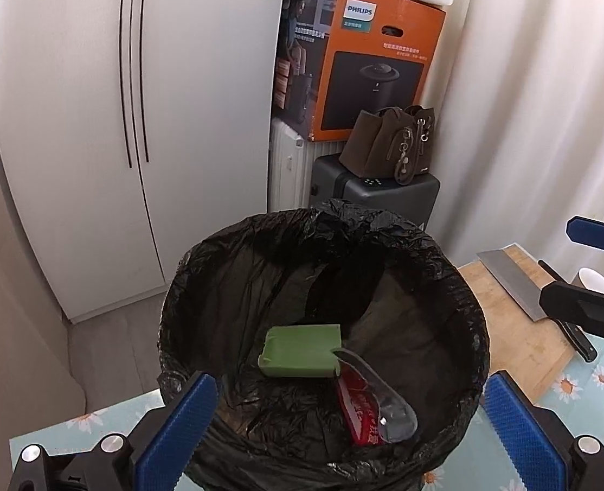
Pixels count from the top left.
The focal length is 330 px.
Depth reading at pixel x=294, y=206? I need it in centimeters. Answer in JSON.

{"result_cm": 129.5}

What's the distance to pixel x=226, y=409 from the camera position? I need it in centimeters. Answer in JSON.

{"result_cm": 30.2}

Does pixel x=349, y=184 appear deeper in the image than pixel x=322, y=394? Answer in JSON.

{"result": true}

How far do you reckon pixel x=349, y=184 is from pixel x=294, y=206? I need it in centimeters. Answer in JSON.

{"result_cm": 35.3}

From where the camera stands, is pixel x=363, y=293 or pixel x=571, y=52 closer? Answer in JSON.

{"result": "pixel x=363, y=293"}

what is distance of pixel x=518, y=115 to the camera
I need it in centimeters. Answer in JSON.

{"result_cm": 75.3}

